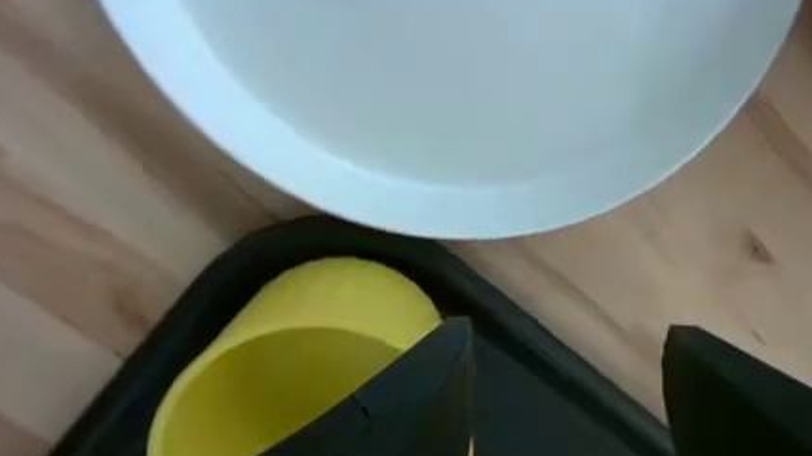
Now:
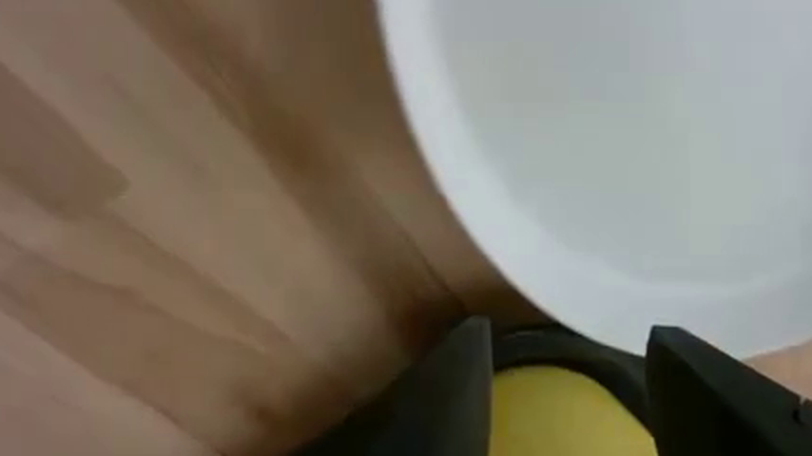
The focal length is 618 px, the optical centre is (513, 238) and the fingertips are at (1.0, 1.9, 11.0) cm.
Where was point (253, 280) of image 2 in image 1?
[105, 209]
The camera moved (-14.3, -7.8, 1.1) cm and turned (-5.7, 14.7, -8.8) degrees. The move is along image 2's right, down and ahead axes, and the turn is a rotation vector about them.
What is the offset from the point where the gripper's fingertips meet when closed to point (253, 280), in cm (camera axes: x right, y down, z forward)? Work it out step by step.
Same point in image 1: (105, 209)
Lens distortion: small
Corrected for the turn = (105, 209) rotated by (5.7, -14.7, 8.8) degrees = (-168, 38)
Parallax in x = -168 - 253 = -421 px
Pixels from centre = -168 - 513 = -681 px
Depth = (focal length * move right - pixels from centre * move ahead) / parallax = (618 * (-14.3) - (-681) * 1.1) / (-421) = (-8837.4 - (-749.1)) / (-421) = -8088.3 / (-421) = 19.2 cm
Right of the camera = (x - centre x) * depth / focal length = (253 - 513) * 19.2 / 618 = -8.1 cm
Down from the camera = (y - centre y) * depth / focal length = (280 - 238) * 19.2 / 618 = 1.3 cm
From the fingertips = (right, down, depth) - fingertips = (-8.1, 1.3, 19.2) - (1.0, 1.9, 11.0) = (-9.1, -0.6, 8.2) cm
Would closing now pinch that exact spot? no
